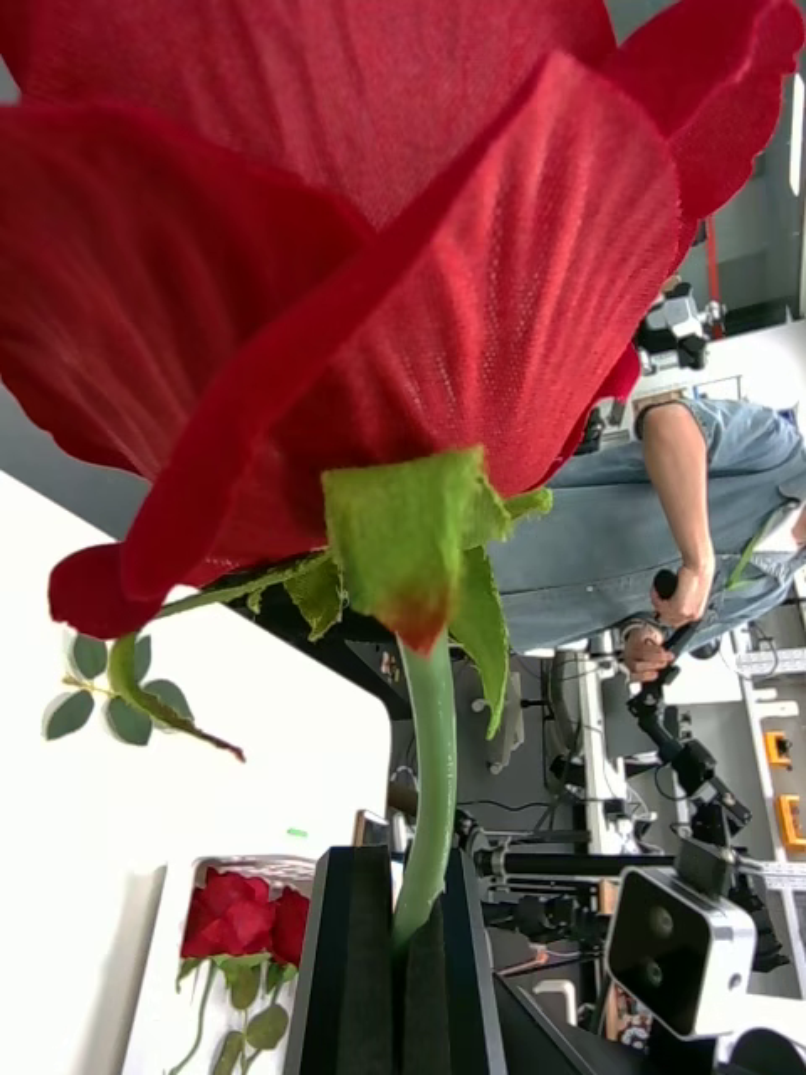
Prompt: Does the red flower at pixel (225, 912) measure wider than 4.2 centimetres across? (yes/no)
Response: Yes.

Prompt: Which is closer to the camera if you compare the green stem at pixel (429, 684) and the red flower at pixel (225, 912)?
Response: green stem

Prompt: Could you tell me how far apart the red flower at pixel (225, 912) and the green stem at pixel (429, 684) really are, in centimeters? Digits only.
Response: 56.2

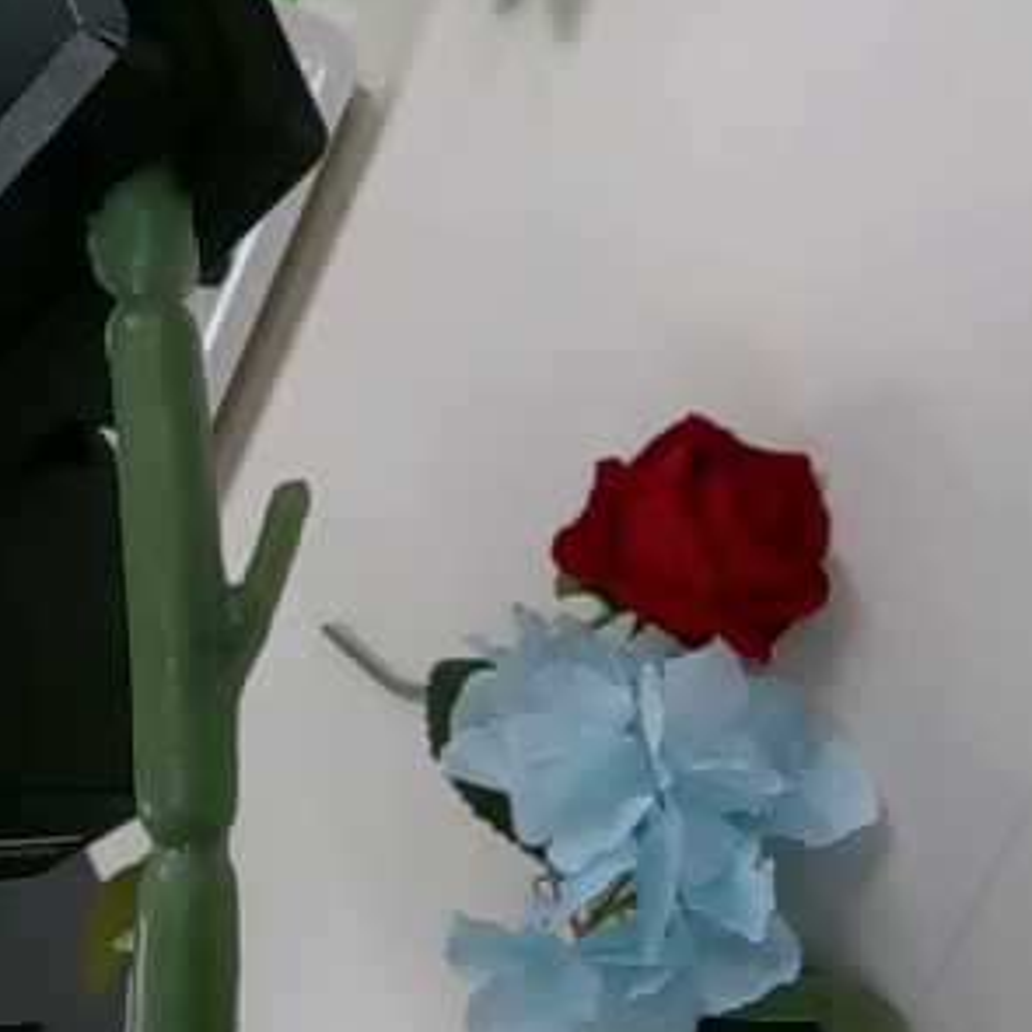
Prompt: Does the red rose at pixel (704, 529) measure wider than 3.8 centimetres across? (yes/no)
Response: Yes.

